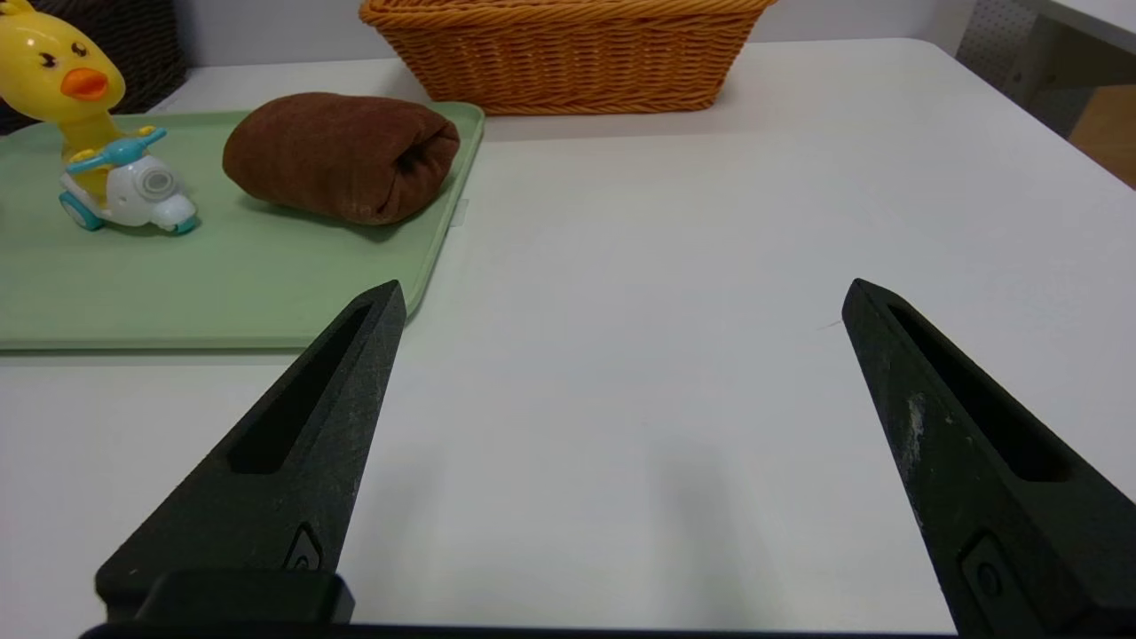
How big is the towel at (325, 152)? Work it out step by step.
True span ≈ 12.8 cm
Opposite edges: (231, 134), (447, 175)
Apparent span = sqrt((447 - 231)^2 + (175 - 134)^2) = 220 px
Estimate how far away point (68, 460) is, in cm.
23.1
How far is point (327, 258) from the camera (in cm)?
32.2
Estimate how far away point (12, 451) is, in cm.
23.6
